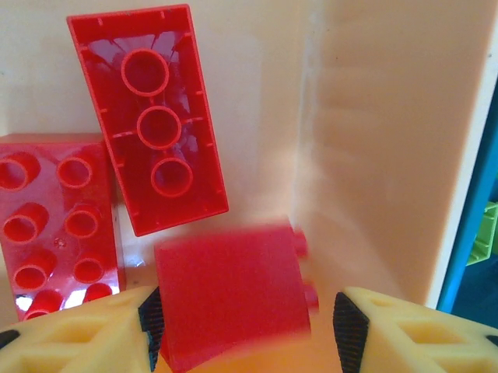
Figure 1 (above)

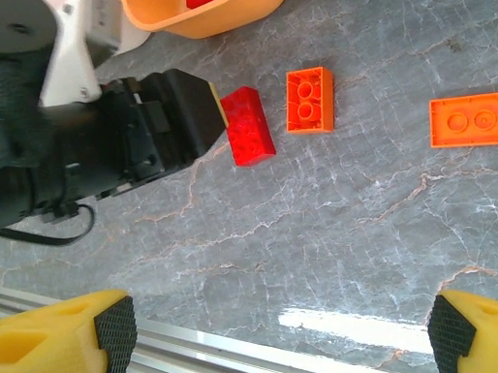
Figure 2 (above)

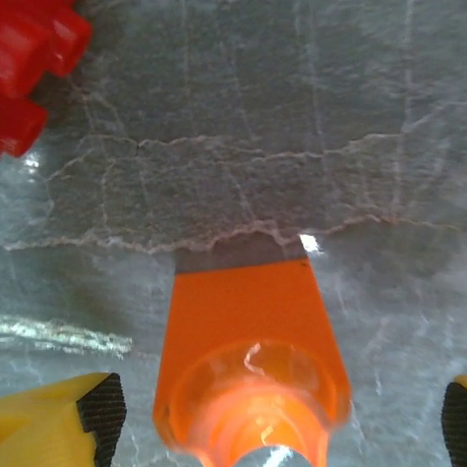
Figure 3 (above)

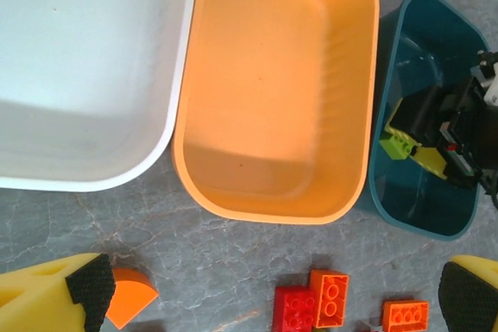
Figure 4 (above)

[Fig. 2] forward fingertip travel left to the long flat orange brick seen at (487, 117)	16 centimetres
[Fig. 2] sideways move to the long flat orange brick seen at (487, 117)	Right by 13 centimetres
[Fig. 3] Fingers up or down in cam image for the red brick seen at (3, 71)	Up
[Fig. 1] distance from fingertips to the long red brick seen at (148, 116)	6 centimetres
